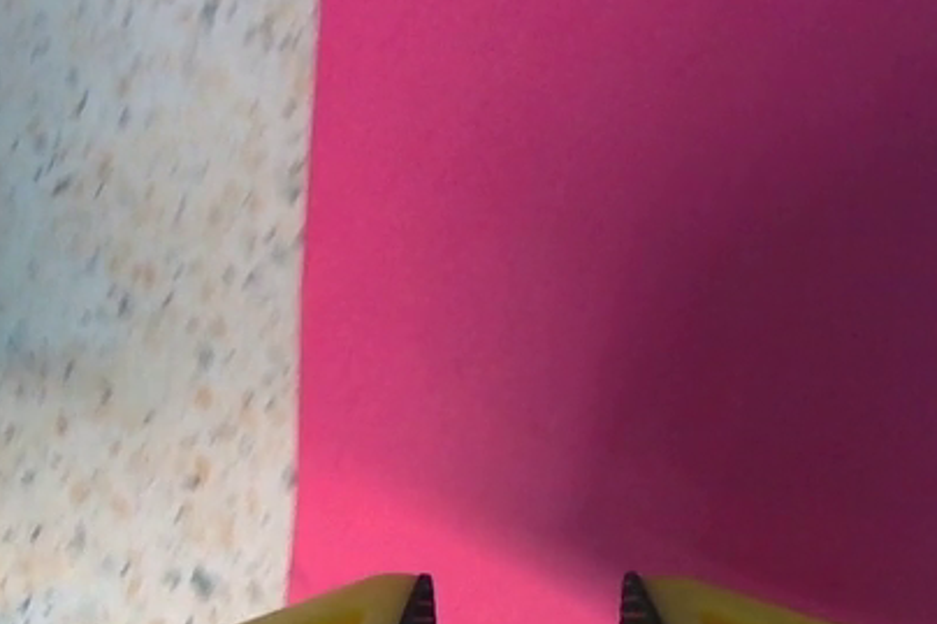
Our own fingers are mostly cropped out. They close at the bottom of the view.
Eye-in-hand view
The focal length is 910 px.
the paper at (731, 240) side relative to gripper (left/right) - right
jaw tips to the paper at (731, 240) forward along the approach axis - 26 mm
